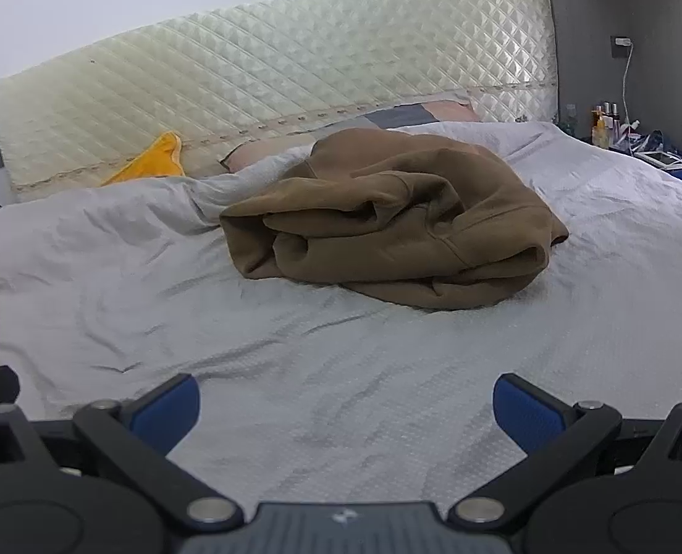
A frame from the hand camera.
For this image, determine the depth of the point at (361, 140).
Approximately 80.9 centimetres
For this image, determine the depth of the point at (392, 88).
Approximately 122.0 centimetres
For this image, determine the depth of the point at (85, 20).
Approximately 100.5 centimetres
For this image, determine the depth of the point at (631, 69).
Approximately 134.8 centimetres
